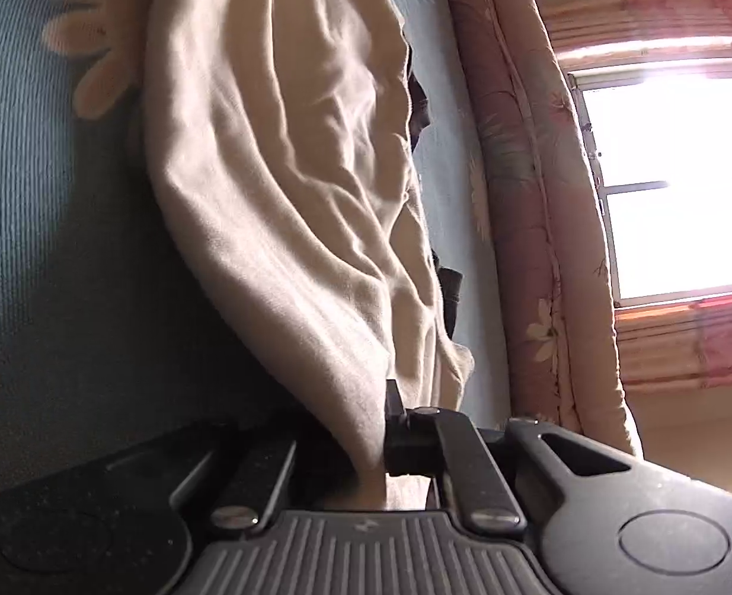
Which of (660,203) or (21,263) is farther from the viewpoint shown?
(660,203)

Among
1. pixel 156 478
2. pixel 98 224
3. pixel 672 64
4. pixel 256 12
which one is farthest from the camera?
pixel 672 64

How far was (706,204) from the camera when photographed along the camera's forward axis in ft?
6.305

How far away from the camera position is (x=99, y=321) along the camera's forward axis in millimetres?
104

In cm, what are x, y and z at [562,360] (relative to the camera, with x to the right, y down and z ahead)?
(38.9, 12.7, 81.1)

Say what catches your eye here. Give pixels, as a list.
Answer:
- window (689, 183)

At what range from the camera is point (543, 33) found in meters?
0.798

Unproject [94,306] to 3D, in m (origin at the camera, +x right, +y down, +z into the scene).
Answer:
(-0.073, 0.003, 0.103)

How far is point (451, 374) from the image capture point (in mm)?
311

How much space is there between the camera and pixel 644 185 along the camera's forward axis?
6.797 feet

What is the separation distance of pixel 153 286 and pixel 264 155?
6.0cm

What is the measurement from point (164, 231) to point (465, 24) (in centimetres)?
93.1

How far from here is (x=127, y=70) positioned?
0.112 metres

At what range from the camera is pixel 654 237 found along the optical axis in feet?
6.818

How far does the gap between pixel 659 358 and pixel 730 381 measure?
49.4 centimetres

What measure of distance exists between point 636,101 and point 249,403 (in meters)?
2.774

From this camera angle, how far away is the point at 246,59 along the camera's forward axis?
0.138 metres

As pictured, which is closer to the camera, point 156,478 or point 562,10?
point 156,478
